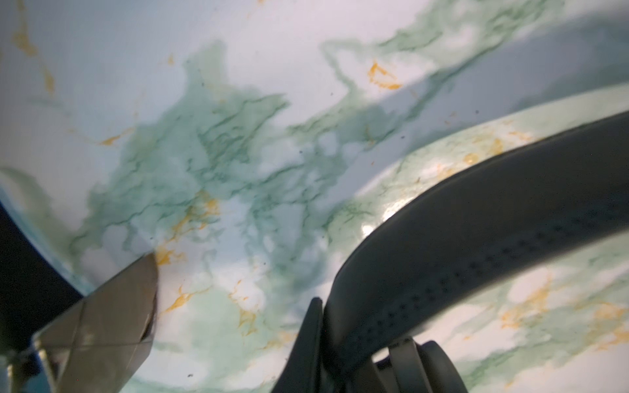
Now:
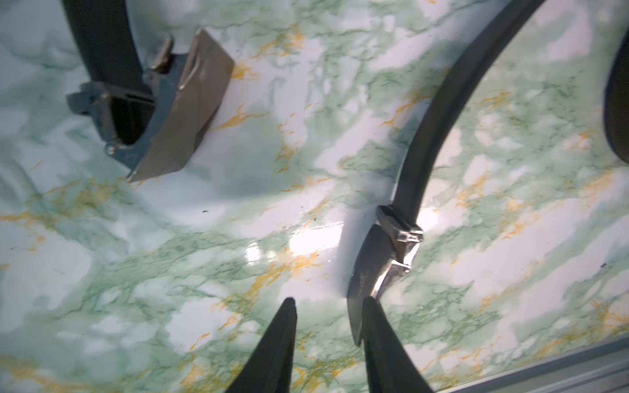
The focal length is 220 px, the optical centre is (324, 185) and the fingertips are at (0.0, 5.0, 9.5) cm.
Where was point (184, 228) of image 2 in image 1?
[178, 388]
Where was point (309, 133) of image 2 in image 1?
[266, 294]
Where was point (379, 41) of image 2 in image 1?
[322, 171]
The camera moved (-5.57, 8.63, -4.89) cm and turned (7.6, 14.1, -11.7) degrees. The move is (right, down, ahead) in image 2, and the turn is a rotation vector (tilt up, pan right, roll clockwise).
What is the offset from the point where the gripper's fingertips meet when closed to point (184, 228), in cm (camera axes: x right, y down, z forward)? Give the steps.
Same point in image 1: (178, 388)
Lens distortion: small
Without the rotation = (178, 388) rotated by (-7.6, -14.1, 11.7) degrees = (-24, 468)
Shift in y = 468 - 228 = 240 px
Pixels from centre = 468 - 185 = 283 px
Depth = (focal length * move down - pixels from centre * move ahead) / shift = (220 * 8.63 - 283 * (-4.89)) / 240 = (1898.6 - (-1383.87)) / 240 = 3282.47 / 240 = 13.7 cm
Right of the camera ~ -8.7 cm
Down from the camera ~ 2.5 cm
From the fingertips = (right, down, depth) - fingertips = (-8.7, 2.5, 13.7) - (0.0, 5.0, 9.5) = (-8.7, -2.5, 4.2) cm
Would the fingertips close on that exact spot? no
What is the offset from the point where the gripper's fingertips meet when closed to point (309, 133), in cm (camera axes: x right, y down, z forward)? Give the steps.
Same point in image 1: (266, 294)
Lens distortion: small
Without the rotation = (266, 294) rotated by (-7.6, -14.1, 11.7) degrees = (165, 326)
Shift in y = 326 - 133 = 193 px
Pixels from centre = 326 - 185 = 141 px
Depth = (focal length * move down - pixels from centre * move ahead) / shift = (220 * 8.63 - 141 * (-4.89)) / 193 = (1898.6 - (-689.49)) / 193 = 2588.09 / 193 = 13.4 cm
Right of the camera ~ -0.9 cm
Down from the camera ~ -2.9 cm
From the fingertips = (right, down, depth) - fingertips = (-0.9, -2.9, 13.4) - (0.0, 5.0, 9.5) = (-0.9, -7.9, 3.9) cm
Would the fingertips close on that exact spot? no
